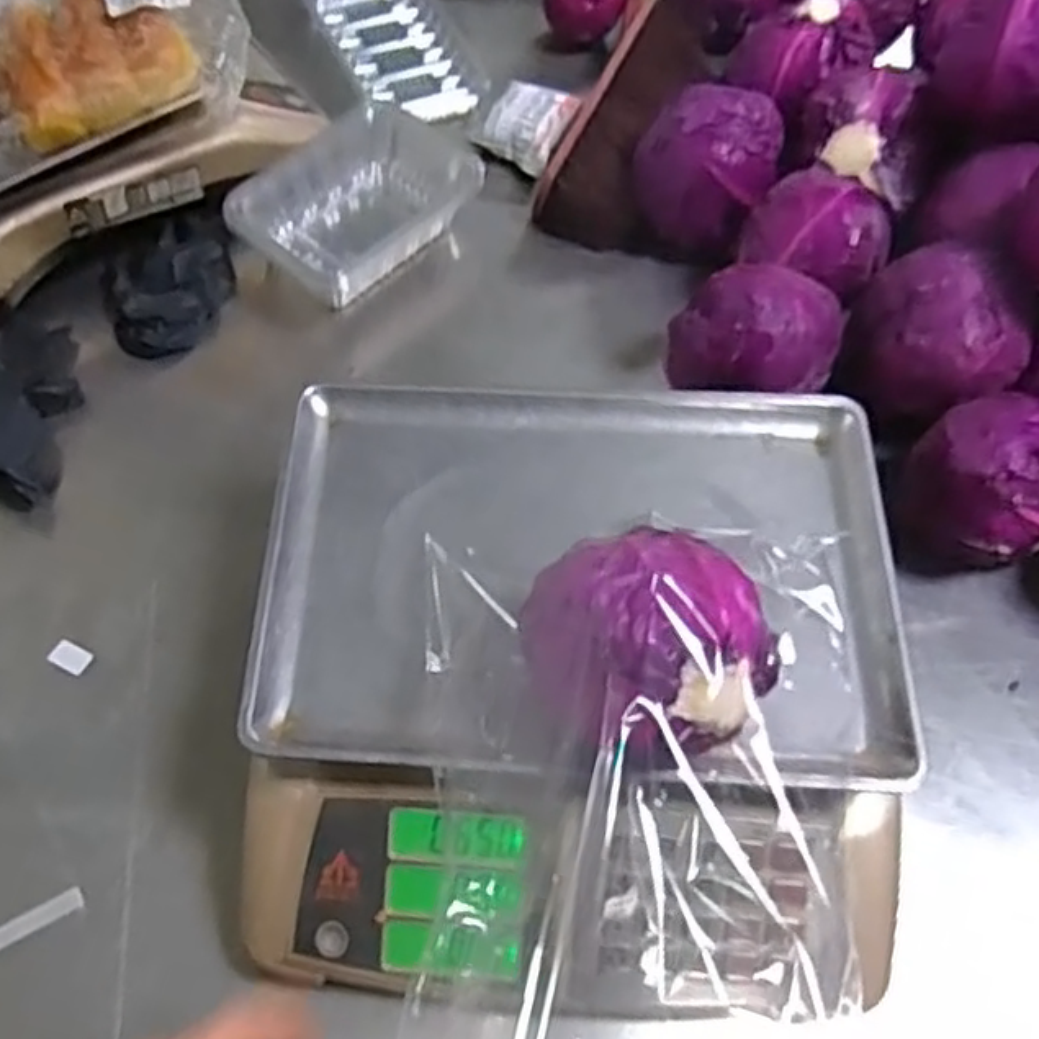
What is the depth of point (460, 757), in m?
0.507
